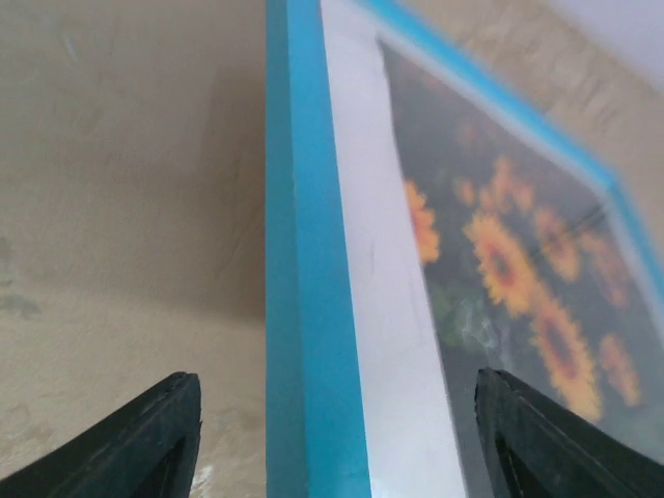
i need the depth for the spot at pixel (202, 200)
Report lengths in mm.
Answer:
253 millimetres
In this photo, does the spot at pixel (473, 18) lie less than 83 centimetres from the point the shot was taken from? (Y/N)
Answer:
Y
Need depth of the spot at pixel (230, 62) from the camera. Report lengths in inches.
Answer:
10.8 inches
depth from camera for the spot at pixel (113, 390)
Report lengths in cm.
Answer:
21.6 centimetres
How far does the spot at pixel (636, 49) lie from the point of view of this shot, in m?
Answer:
0.533 metres
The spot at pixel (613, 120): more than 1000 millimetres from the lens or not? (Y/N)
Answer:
N
